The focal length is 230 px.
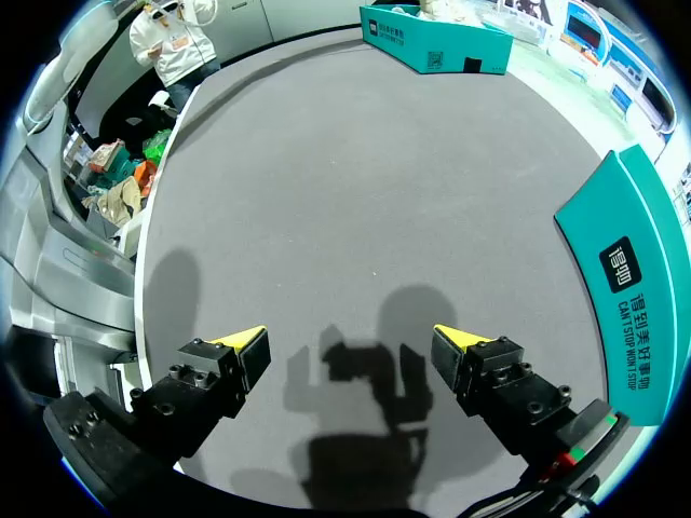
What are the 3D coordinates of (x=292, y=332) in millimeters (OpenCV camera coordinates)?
(-57, 83, 208)

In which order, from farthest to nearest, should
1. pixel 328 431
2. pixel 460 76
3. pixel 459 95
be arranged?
1. pixel 460 76
2. pixel 459 95
3. pixel 328 431

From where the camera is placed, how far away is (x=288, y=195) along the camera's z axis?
0.903 ft

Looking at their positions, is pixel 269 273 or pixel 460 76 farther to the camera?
pixel 460 76

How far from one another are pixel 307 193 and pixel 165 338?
0.918ft

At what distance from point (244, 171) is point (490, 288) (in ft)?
1.180

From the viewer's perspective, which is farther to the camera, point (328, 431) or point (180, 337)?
point (180, 337)

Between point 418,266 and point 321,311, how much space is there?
105 mm

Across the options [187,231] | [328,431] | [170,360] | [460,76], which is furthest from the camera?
[460,76]

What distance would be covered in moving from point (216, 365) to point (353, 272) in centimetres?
17.3

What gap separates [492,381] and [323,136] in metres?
0.346

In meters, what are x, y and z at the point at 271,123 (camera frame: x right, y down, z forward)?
(-0.142, -0.225, 0.352)

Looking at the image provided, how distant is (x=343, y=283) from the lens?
0.223 m

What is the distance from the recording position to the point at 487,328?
0.606 ft

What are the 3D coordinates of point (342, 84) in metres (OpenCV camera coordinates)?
(-0.015, -0.334, 0.381)

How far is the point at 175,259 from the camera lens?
0.264m

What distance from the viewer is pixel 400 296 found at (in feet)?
0.691

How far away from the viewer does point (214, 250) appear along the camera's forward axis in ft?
0.848

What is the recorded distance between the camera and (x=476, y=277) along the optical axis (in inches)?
8.12

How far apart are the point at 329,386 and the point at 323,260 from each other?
0.416ft

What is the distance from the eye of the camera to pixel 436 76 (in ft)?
1.227

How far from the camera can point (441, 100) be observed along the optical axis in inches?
12.98
